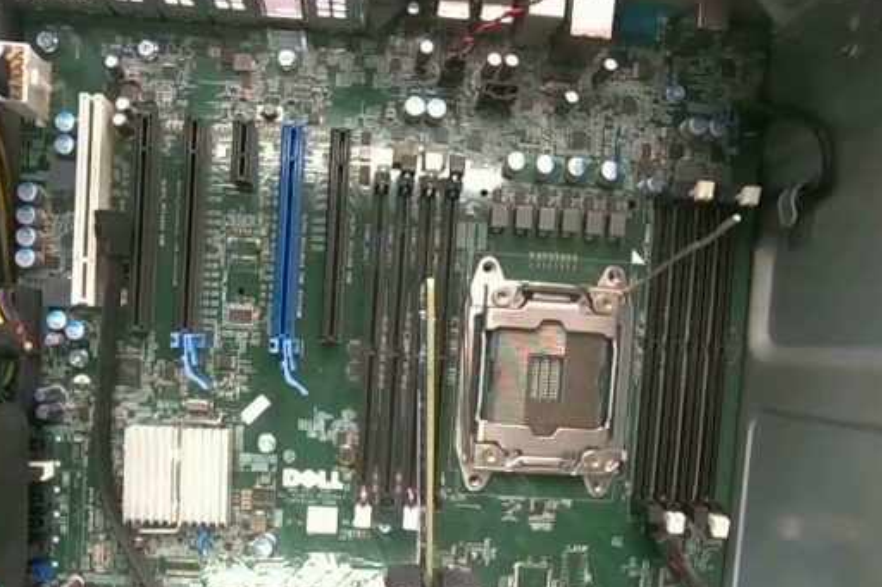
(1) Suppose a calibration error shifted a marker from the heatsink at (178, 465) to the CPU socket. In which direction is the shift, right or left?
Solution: right
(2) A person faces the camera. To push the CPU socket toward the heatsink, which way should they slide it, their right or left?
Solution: right
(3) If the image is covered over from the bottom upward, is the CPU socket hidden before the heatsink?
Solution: no
